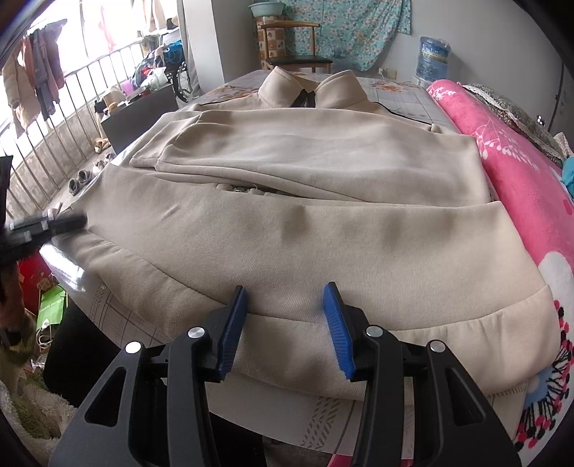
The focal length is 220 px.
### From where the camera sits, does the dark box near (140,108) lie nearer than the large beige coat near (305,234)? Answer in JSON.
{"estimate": false}

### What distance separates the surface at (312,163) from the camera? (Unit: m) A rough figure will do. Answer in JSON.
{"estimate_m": 0.19}

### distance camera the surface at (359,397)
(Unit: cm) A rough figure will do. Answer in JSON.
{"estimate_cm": 9}

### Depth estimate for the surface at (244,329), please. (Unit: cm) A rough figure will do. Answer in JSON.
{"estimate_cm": 11}

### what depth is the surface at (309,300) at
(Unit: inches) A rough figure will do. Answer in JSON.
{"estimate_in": 5}

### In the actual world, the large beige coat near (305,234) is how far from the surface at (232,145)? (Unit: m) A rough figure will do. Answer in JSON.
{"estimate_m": 0.16}

